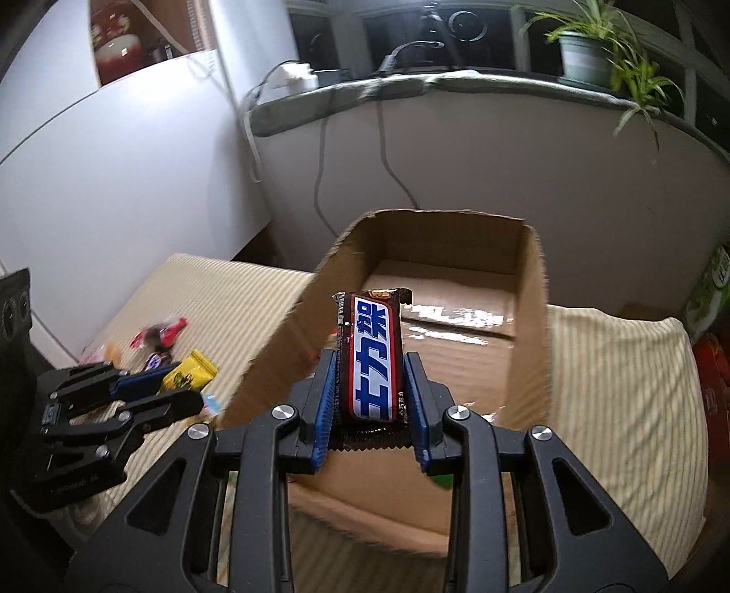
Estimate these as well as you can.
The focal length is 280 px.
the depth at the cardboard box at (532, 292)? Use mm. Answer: 191 millimetres
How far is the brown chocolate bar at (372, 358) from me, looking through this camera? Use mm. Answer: 107 millimetres
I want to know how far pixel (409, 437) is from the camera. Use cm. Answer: 9.9 centimetres
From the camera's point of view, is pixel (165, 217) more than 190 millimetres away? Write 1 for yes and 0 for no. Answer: 1
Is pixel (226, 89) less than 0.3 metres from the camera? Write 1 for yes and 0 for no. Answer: 0
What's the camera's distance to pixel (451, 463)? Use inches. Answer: 2.5 inches
